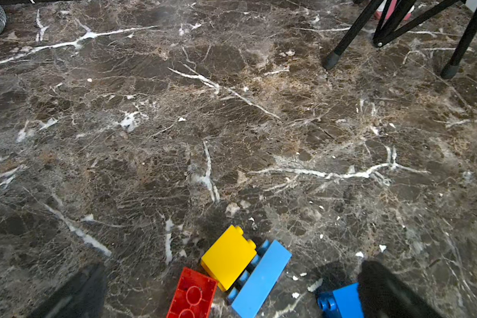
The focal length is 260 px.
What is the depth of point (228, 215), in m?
0.28
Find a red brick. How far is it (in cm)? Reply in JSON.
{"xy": [188, 307], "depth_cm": 21.3}
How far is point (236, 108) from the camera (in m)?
0.35
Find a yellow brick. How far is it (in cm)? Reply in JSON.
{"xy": [228, 255], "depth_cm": 22.5}
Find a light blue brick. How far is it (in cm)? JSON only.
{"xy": [261, 277], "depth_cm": 22.0}
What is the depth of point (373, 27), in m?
0.48
